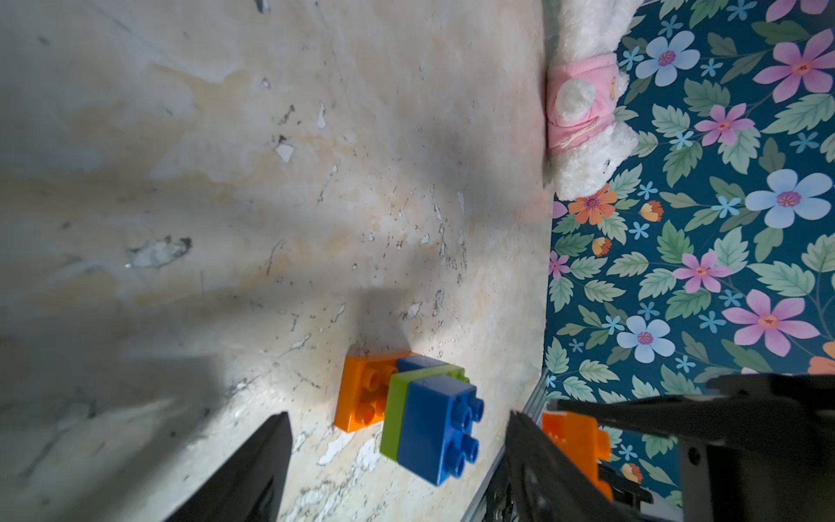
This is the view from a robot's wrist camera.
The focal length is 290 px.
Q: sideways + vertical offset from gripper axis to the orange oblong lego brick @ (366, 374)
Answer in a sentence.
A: The alignment correction needed for the orange oblong lego brick @ (366, 374) in the gripper's frame is 1.8 cm left and 2.2 cm down.
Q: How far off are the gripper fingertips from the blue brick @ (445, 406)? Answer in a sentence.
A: The separation between the fingertips and the blue brick @ (445, 406) measures 2.5 cm.
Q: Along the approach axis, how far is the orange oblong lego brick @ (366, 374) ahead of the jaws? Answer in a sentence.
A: The along-axis distance from the fingertips to the orange oblong lego brick @ (366, 374) works out to 4.2 cm.
